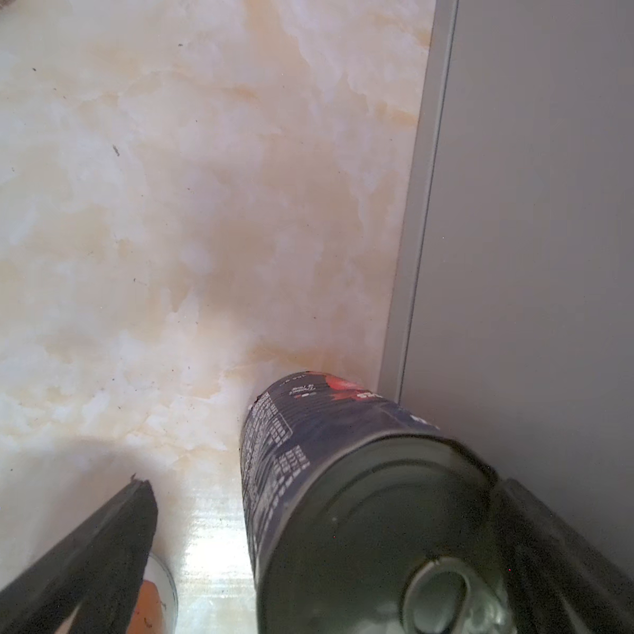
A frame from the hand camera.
* **L/R of the dark tall can at pixel (367,494) w.r.t. gripper:** right
